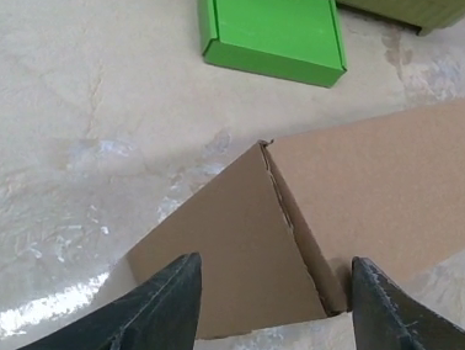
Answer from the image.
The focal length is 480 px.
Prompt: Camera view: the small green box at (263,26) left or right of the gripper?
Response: Left.

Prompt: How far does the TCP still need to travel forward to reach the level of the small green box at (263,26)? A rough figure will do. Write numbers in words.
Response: Twenty-eight centimetres.

